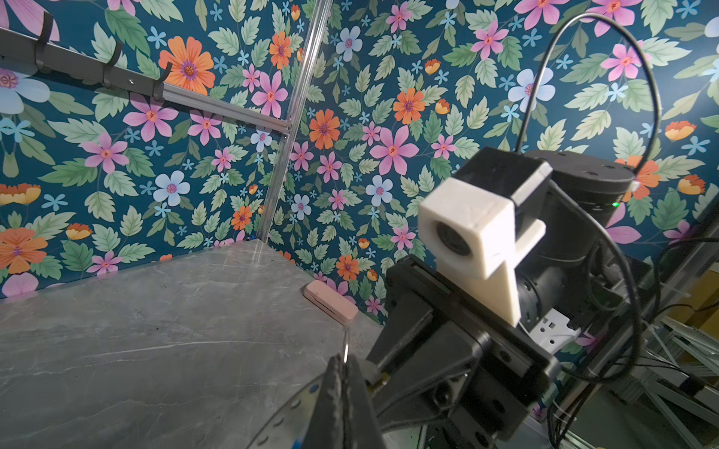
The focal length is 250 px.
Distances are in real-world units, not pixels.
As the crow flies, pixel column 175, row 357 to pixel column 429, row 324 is 499 millimeters.
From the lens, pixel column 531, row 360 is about 129 millimeters away.
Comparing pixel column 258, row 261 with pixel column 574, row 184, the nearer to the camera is pixel column 574, row 184.
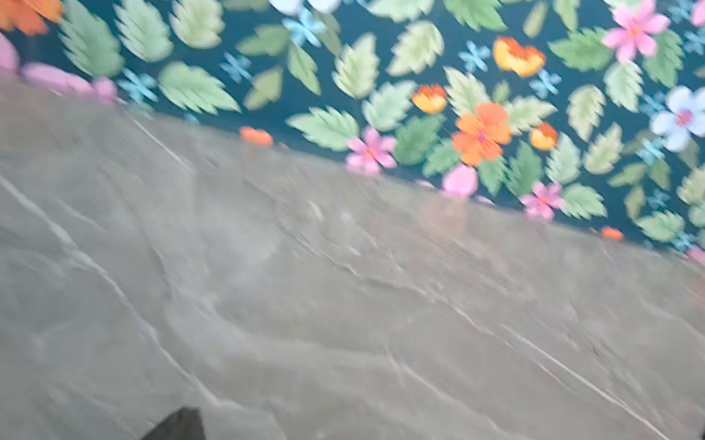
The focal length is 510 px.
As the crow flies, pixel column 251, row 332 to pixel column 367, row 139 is 275 millimeters.
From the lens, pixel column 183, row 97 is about 594 millimeters away.
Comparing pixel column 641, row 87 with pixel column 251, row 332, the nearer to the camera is pixel column 251, row 332.
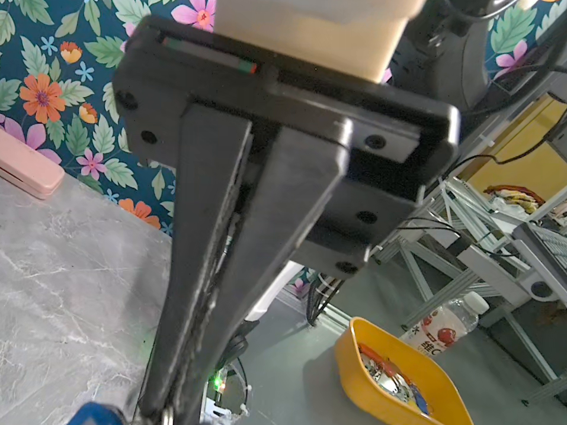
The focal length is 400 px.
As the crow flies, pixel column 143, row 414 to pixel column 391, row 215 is 99 millimeters.
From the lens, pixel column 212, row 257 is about 105 millimeters away.
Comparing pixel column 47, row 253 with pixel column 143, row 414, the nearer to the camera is pixel column 143, row 414.
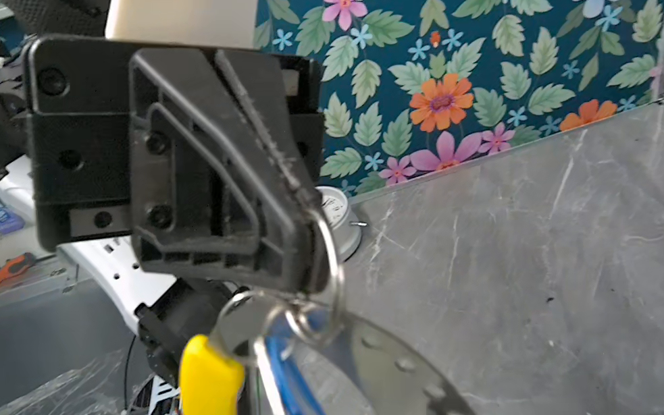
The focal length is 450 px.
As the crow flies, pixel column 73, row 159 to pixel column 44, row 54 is 31 millimeters.
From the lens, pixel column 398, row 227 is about 649 millimeters away.
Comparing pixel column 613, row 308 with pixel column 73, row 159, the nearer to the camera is pixel column 73, row 159.
